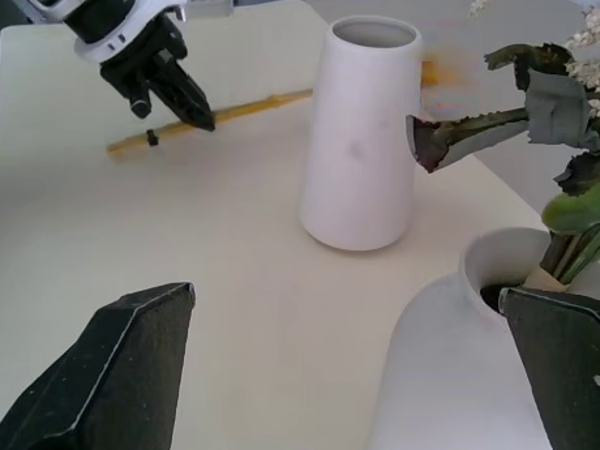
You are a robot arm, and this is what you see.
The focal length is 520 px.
Question: Which is closer to where the photo was taken from, point x=555, y=305 or point x=444, y=93?
Answer: Point x=555, y=305

Question: How far into the scene is point x=116, y=55, counting from the camera?
Answer: 0.370 metres

Question: From point x=574, y=418, how far is point x=555, y=305?
Answer: 0.018 metres

Question: Tell me if point x=118, y=25 is beyond 0.2 metres from the camera. Write 1 for yes and 0 for no.
Answer: 1

Question: So how far is point x=561, y=268 from point x=3, y=197?
Answer: 0.398 metres

Question: Compute the norm of the vector from point x=118, y=25 to point x=116, y=55.
Answer: 0.021 metres

Question: Point x=561, y=268 — depth?
Answer: 0.162 metres

